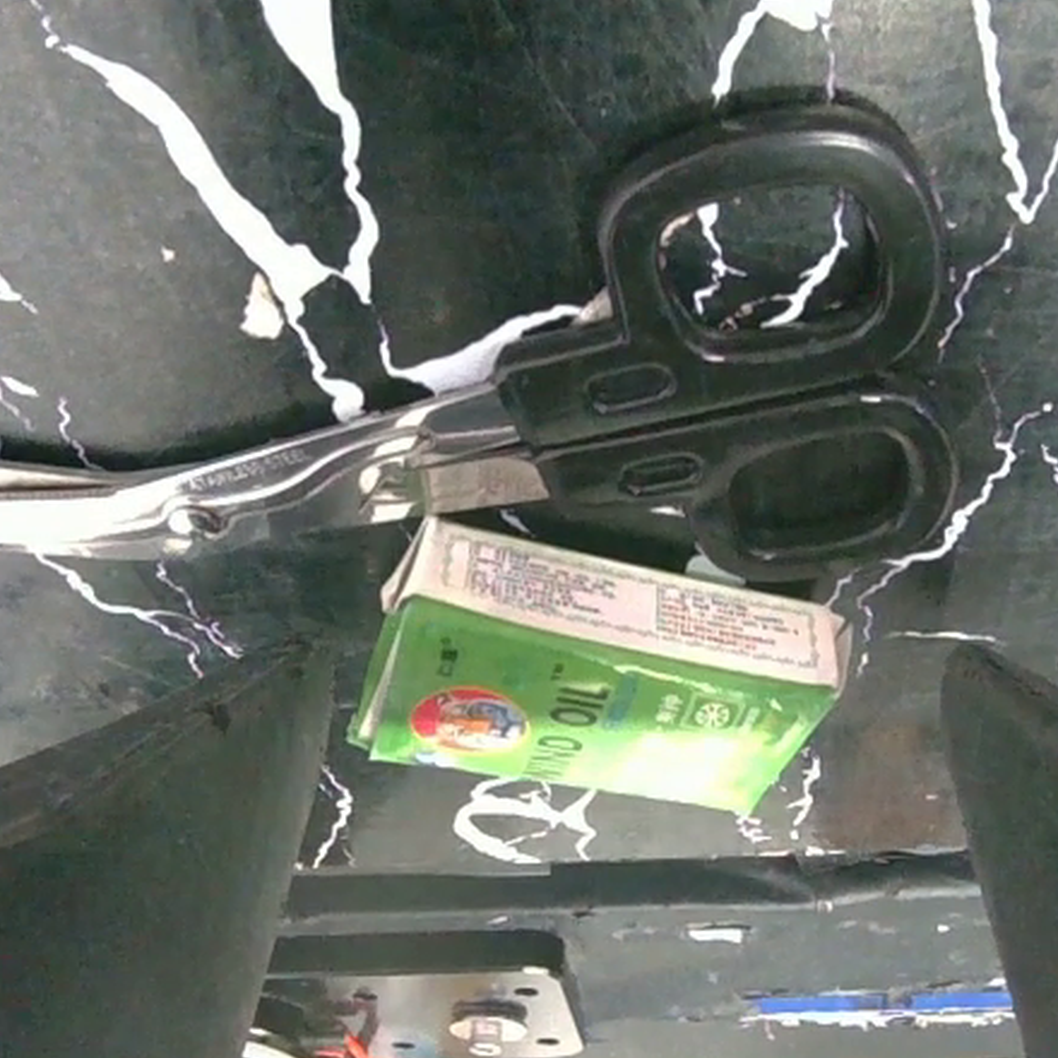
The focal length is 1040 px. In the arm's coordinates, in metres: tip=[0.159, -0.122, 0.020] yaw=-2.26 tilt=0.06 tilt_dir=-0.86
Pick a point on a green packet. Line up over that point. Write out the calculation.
Green packet: pixel (578, 669)
Going straight down, the gripper lands at: (630, 665)
Gap right in the image ≈ -0.006 m
Gap up in the image ≈ 0.018 m
Image right, in the arm's axes = (cos(yaw), sin(yaw)) = (cos(-2.26), sin(-2.26)) = (-0.636, -0.772)
Image up, in the arm's axes = (-sin(yaw), cos(yaw)) = (0.772, -0.636)
Move = gap right × image right + gap up × image up = -0.006 × (-0.636, -0.772) + 0.018 × (0.772, -0.636) = (0.018, -0.007) m
Target = tip + move = (0.159, -0.122) + (0.018, -0.007) = (0.177, -0.129) m
Length of the move = √(0.018² + (-0.007)²) = 0.019 m
Lined up to begin with (within 0.02 m)? 0.019 < 0.02, so yes
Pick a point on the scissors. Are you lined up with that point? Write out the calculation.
Scissors: pixel (640, 409)
Going straight down, the gripper lands at: (630, 665)
Gap right in the image ≈ 0.002 m
Gap up in the image ≈ 0.047 m
Image right, in the arm's axes = (cos(yaw), sin(yaw)) = (cos(-2.26), sin(-2.26)) = (-0.636, -0.772)
Image up, in the arm's axes = (-sin(yaw), cos(yaw)) = (0.772, -0.636)
Move = gap right × image right + gap up × image up = 0.002 × (-0.636, -0.772) + 0.047 × (0.772, -0.636) = (0.035, -0.031) m
Target = tip + move = (0.159, -0.122) + (0.035, -0.031) = (0.194, -0.153) m
Length of the move = √(0.035² + (-0.031)²) = 0.047 m
Lined up (within 0.02 m)? 0.047 ≥ 0.02, so no
